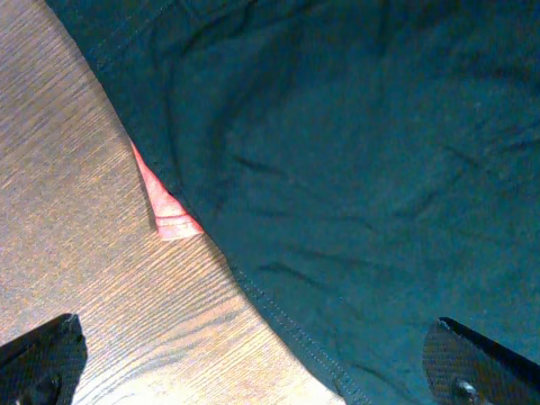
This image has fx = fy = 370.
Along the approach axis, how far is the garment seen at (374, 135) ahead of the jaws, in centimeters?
15.8 cm
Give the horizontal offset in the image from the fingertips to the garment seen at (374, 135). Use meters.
right 0.075 m
